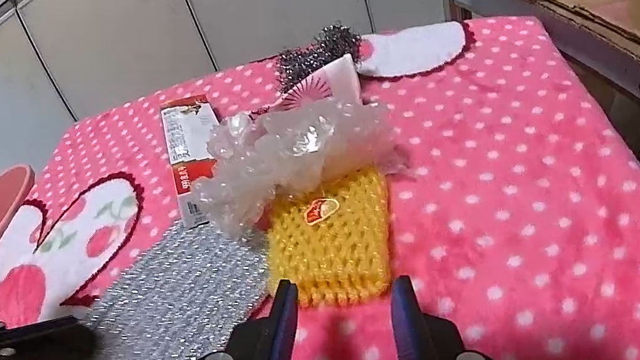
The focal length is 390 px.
the yellow knitted cloth at column 331, row 246_width: 56 mm
line length the silver scrub cloth at column 190, row 291 to the yellow knitted cloth at column 331, row 246: 75 mm
the red toothpaste box distance to camera: 221 mm
the white patterned wrapper vs the silver scrub cloth at column 190, row 291 closest: the silver scrub cloth
